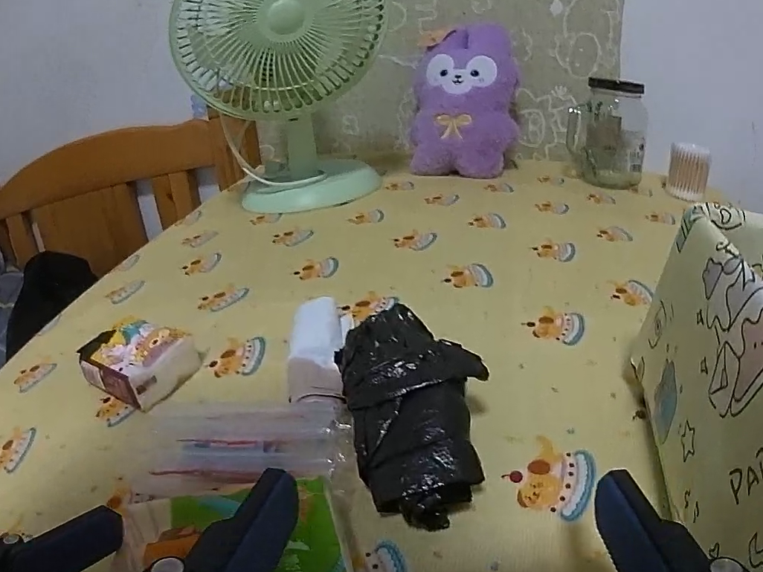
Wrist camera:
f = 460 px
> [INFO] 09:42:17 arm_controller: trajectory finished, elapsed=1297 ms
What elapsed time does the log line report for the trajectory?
The log reports an elapsed time of 1297 ms.
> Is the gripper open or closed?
The gripper is open, with its fingers spread well apart.
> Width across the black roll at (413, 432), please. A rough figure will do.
0.05 m
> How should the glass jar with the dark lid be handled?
Grip gently and keep upright
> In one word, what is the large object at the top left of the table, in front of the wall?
Fan
